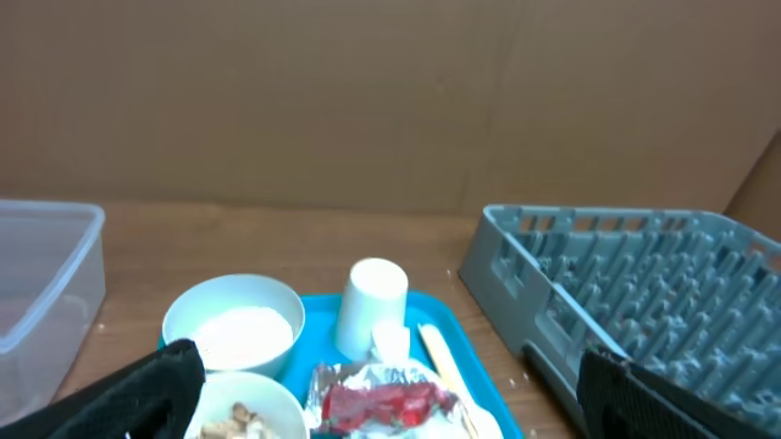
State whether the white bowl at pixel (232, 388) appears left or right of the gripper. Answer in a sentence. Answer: The white bowl at pixel (232, 388) lies to the gripper's left.
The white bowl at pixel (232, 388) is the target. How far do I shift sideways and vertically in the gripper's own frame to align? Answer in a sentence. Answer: Aligning the claw with the white bowl at pixel (232, 388) in the end effector's frame takes 4.8 inches to the left and 7.0 inches down.
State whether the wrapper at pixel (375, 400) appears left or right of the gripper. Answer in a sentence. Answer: The wrapper at pixel (375, 400) lies to the gripper's left.
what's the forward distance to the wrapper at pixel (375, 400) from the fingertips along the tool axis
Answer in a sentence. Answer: In the gripper's forward direction, the gap from the tips to the wrapper at pixel (375, 400) measures 5.2 inches.
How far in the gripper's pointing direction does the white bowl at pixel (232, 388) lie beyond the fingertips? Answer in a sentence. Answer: The white bowl at pixel (232, 388) lies ahead of the gripper tips, along the gripper axis, by 5.7 inches.
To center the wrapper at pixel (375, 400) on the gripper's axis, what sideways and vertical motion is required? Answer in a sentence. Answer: To line the gripper up with the wrapper at pixel (375, 400) in its own frame, it should move 0.5 inches to the left and 6.9 inches down.
